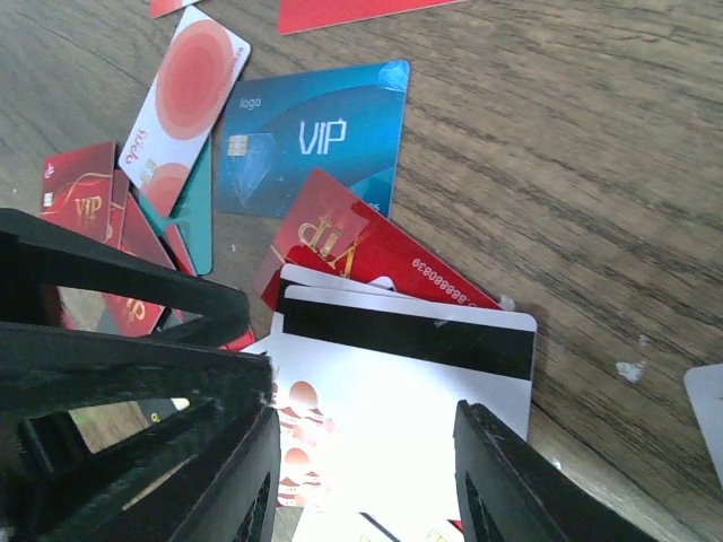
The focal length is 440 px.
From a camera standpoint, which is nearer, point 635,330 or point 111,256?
point 635,330

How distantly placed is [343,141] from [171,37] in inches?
4.80

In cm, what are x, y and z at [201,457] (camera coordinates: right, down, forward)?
(-2.5, 2.9, 6.9)

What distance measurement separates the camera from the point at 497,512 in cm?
7.2

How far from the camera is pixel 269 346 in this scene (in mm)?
165

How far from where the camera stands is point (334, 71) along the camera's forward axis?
0.508 feet

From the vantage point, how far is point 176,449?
0.362 ft

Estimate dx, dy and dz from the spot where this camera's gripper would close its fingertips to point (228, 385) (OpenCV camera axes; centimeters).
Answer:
(-3.4, -0.6, 1.5)

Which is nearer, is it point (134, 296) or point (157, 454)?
point (157, 454)

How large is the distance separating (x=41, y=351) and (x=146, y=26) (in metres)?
0.20

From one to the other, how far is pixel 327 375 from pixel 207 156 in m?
0.11

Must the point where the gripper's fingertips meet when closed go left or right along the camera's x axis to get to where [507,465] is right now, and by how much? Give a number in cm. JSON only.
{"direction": "right", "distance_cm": 2.1}

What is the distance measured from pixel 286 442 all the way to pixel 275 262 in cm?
6.6

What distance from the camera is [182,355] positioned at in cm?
10.4

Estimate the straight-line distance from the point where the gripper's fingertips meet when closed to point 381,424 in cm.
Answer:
4.6

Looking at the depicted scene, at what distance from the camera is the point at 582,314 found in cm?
11.1

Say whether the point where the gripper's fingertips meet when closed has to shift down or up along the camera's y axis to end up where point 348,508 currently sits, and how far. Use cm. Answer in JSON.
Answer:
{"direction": "down", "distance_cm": 4.5}

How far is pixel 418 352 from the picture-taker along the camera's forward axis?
0.431 ft

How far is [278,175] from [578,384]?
12.2 centimetres

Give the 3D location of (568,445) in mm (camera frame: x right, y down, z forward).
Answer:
(53, 45, 112)

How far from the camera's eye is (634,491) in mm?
104

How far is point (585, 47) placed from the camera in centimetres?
11.2

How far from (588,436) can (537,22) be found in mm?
110

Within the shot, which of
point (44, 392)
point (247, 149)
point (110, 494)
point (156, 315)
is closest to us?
point (44, 392)

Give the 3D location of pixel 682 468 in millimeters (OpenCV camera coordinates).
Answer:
(73, 45, 99)

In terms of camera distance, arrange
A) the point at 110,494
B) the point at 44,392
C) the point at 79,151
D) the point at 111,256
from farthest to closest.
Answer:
the point at 79,151, the point at 111,256, the point at 110,494, the point at 44,392

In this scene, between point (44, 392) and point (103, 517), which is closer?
point (44, 392)
